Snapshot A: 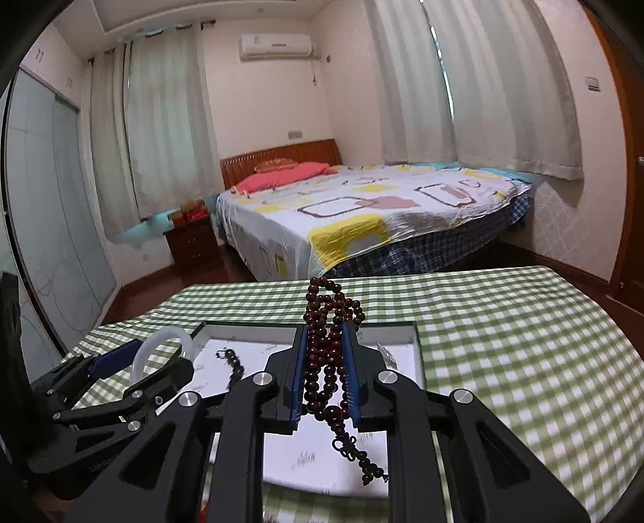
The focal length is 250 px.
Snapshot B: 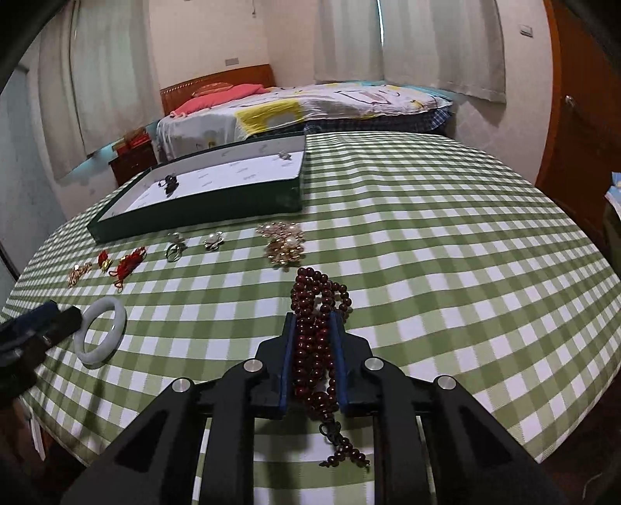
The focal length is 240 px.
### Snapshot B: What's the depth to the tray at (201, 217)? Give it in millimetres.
232 mm.

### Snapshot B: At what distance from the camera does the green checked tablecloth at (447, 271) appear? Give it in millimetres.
153 mm.

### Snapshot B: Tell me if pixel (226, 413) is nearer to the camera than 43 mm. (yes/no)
No.

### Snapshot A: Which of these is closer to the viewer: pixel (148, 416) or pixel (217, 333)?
Pixel (148, 416).

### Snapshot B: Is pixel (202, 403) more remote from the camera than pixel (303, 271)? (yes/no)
No.

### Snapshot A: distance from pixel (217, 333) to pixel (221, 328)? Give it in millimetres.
18 mm.

